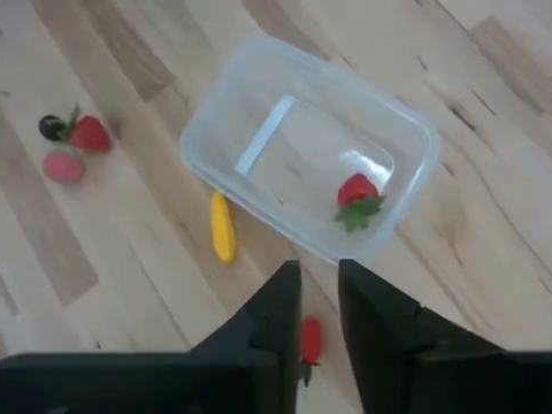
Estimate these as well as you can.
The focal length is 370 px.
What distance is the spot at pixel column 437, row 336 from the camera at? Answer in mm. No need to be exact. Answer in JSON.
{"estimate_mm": 61}
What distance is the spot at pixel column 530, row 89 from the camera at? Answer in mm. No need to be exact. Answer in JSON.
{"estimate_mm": 294}
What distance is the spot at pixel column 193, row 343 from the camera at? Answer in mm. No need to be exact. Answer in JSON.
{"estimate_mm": 328}
